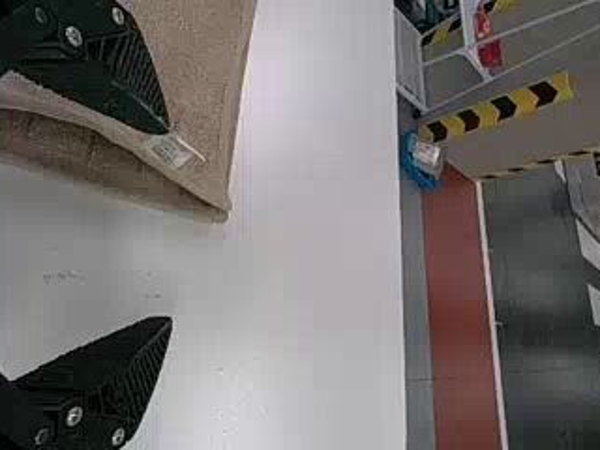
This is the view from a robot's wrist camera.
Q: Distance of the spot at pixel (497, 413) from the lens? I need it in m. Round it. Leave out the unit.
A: 2.48
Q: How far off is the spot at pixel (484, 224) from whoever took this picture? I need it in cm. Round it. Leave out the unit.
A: 293
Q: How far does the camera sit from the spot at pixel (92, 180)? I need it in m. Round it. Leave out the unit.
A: 0.23
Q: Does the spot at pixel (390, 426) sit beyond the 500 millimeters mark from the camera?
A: no
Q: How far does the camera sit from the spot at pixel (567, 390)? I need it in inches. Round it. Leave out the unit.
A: 146
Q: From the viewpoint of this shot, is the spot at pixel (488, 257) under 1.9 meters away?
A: no
